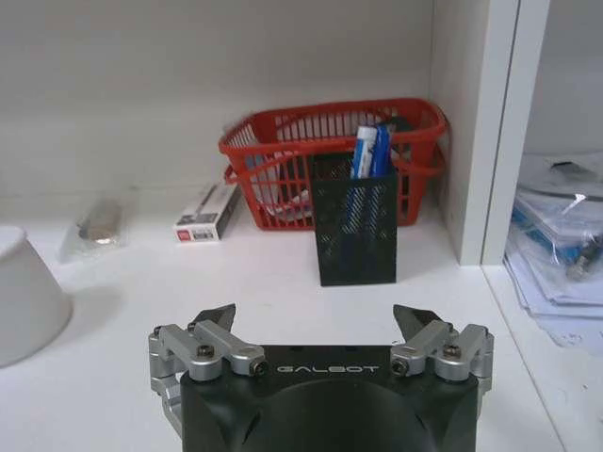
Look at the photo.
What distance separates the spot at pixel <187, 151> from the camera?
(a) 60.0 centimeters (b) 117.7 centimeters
(a) 60.0 centimeters
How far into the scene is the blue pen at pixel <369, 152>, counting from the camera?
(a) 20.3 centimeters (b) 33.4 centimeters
(b) 33.4 centimeters
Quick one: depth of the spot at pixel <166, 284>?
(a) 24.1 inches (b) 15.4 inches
(b) 15.4 inches
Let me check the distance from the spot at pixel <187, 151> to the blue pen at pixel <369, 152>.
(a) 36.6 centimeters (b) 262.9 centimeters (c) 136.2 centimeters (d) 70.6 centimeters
(a) 36.6 centimeters
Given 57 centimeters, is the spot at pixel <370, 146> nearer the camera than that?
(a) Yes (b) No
(a) Yes
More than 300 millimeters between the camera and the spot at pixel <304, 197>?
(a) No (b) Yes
(b) Yes
